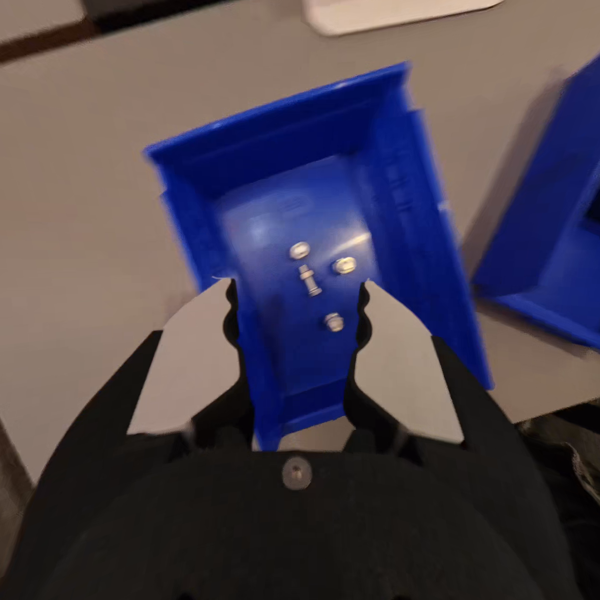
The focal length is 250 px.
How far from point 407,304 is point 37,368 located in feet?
1.488

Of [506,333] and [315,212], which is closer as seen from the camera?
[315,212]

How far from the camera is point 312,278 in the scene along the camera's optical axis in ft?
0.985

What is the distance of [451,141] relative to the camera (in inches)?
11.70

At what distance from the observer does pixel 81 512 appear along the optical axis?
4.7cm

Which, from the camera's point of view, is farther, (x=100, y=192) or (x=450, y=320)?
(x=100, y=192)

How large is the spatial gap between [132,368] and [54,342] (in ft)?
1.098

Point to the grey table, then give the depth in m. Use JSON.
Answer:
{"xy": [81, 156], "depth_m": 0.279}

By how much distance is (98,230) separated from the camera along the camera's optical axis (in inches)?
11.39

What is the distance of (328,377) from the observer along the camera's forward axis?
1.064 feet

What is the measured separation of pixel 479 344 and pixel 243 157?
27.3 centimetres

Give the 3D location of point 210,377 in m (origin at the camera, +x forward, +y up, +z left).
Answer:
(0.073, -0.022, 0.026)

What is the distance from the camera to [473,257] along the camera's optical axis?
0.316 meters

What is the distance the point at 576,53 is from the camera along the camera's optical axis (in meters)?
0.292

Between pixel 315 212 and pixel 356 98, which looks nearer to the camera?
pixel 356 98

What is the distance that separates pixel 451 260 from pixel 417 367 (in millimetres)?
174

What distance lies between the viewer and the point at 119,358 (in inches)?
12.12

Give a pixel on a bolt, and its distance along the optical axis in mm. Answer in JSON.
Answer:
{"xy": [309, 281], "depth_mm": 296}

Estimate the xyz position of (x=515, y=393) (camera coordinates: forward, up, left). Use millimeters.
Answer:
(341, -127, -292)

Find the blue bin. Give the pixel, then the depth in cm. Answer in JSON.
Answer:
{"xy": [201, 227], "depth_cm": 24.2}
